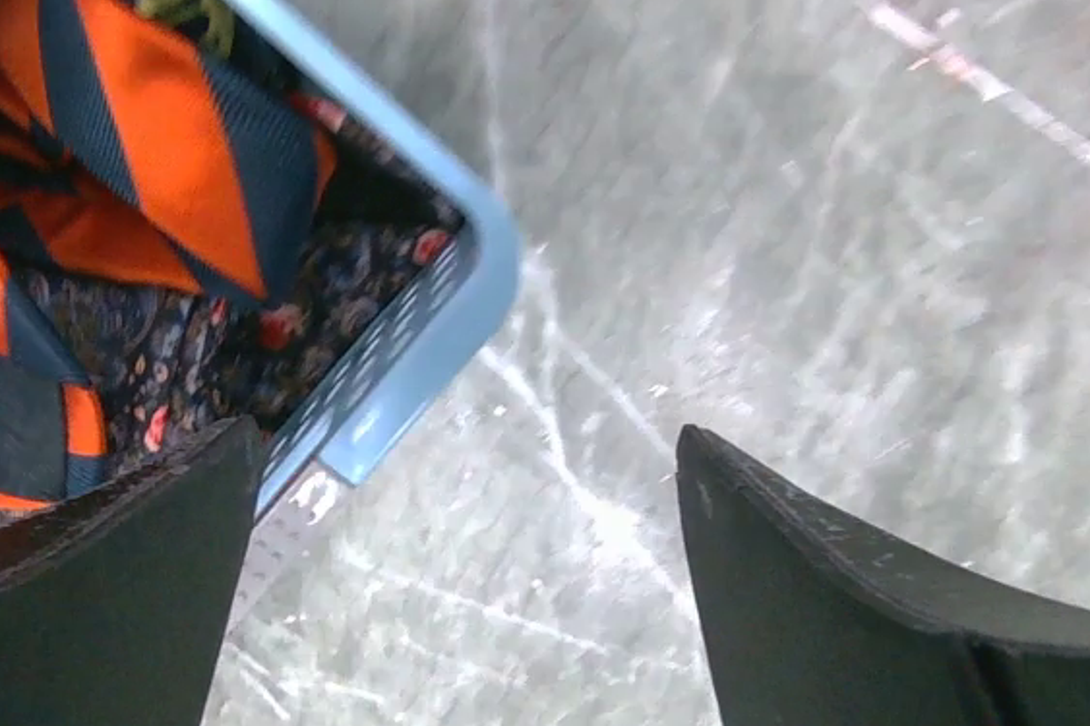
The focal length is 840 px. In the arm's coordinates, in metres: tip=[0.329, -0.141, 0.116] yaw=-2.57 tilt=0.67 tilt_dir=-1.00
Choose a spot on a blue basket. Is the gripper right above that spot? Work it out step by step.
Blue basket: at (438, 322)
Going straight down, the gripper lands at: (483, 326)
Gap right in the image ≈ -0.008 m
Gap up in the image ≈ 0.018 m
Image right, in the arm's axes = (cos(yaw), sin(yaw)) = (cos(-2.57), sin(-2.57)) = (-0.841, -0.541)
Image up, in the arm's axes = (-sin(yaw), cos(yaw)) = (0.541, -0.841)
Move = gap right · image right + gap up · image up = -0.008 · (-0.841, -0.541) + 0.018 · (0.541, -0.841) = (0.016, -0.011) m
Goal = tip + move = (0.329, -0.141) + (0.016, -0.011) = (0.345, -0.152) m
Length of the move = √(0.016² + (-0.011)²) = 0.019 m
Lined up (within 0.02 m)? 0.019 < 0.02, so yes
